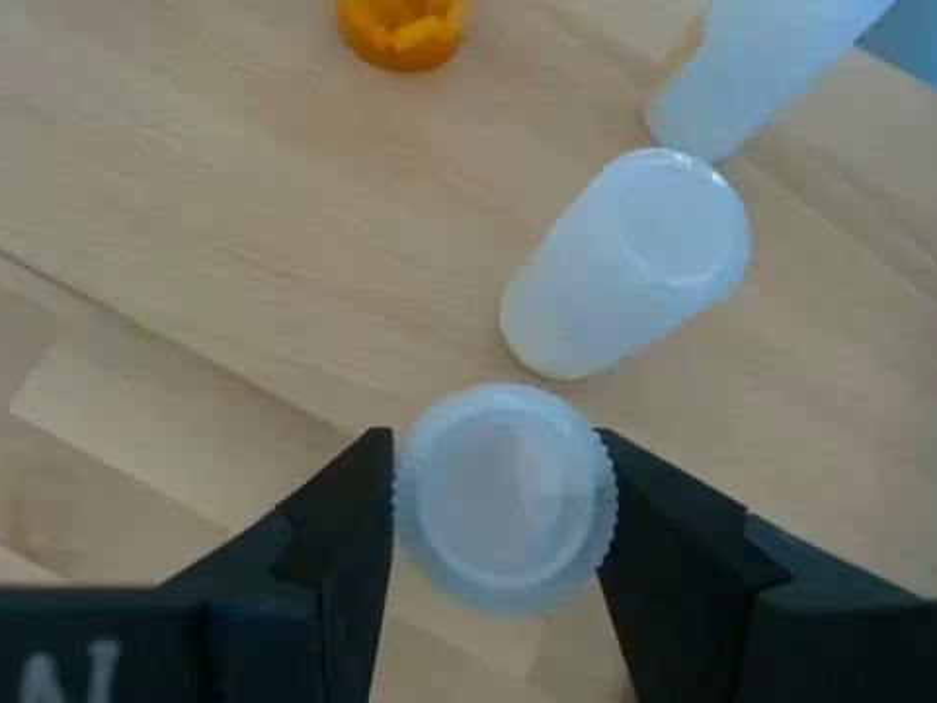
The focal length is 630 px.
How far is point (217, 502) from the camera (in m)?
0.283
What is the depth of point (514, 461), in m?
0.088
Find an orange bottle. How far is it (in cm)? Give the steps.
Pixel: (403, 32)
Edges: (342, 35), (459, 35)
Apparent span = 459 - 342 = 117 px
Physical span ≈ 3.4 cm
Depth = focal length · physical span / apparent span = 630 · 3.4 / 117 = 18.3 cm
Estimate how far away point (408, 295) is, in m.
0.167
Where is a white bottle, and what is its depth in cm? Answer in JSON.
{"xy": [764, 45], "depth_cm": 15.1}
